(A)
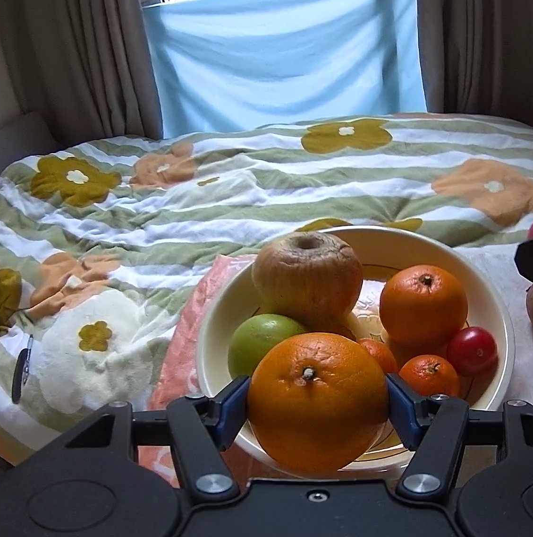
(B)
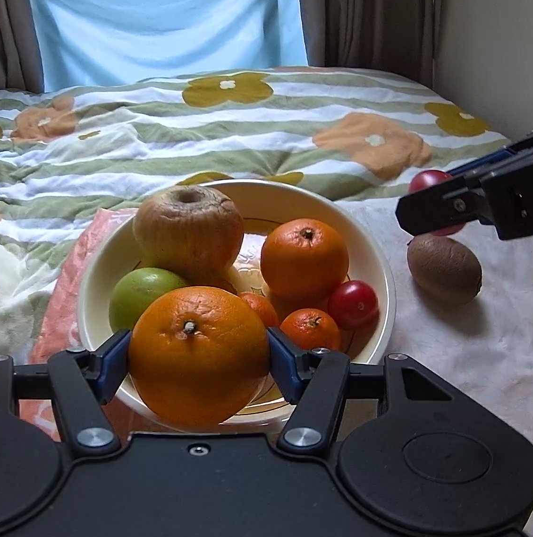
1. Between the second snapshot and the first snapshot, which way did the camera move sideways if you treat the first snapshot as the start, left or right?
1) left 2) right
2)
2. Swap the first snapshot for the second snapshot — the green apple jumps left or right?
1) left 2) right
1)
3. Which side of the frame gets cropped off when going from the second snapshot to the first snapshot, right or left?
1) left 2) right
2)
